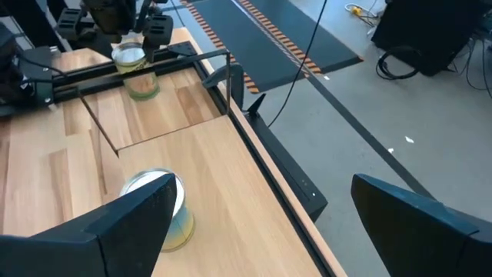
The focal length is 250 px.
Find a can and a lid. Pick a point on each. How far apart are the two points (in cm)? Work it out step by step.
Can: at (181, 227), depth ≈ 28.7 cm
Lid: at (127, 54), depth ≈ 45.1 cm
Difference across the image ≈ 29.0 cm
Depth difference = 45.1 - 28.7 = 16.4 cm
Total distance = √(difference across the image² + depth difference²) = √(29.0² + 16.4²) = 33.3 cm
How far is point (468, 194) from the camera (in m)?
1.397
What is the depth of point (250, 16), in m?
2.440
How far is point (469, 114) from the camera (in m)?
1.771
